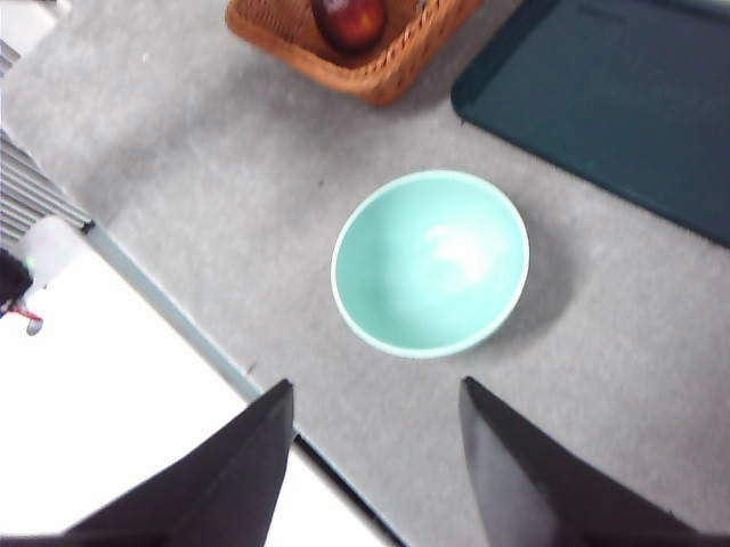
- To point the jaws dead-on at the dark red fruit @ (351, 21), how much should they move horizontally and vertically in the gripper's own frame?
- Left 1.8 centimetres and up 11.1 centimetres.
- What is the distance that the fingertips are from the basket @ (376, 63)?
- About 30.4 centimetres.
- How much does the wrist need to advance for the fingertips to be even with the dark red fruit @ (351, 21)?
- About 36.1 centimetres.
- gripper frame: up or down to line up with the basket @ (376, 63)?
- Up.
